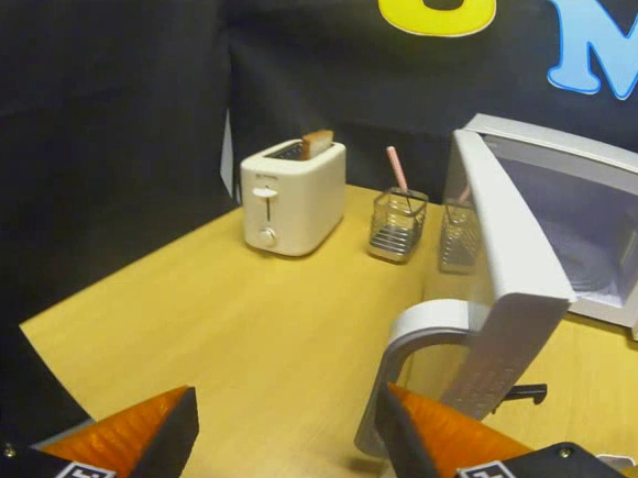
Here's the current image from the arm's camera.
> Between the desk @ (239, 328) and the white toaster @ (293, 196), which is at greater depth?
white toaster
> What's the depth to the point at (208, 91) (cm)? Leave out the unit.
89.5
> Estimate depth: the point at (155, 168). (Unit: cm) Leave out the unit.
82.7
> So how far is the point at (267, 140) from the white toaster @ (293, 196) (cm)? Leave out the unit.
59.8
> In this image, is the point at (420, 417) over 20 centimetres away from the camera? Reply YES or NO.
NO
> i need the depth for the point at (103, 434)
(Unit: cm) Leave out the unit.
8.6
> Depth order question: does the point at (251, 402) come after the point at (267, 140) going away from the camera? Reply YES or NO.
NO
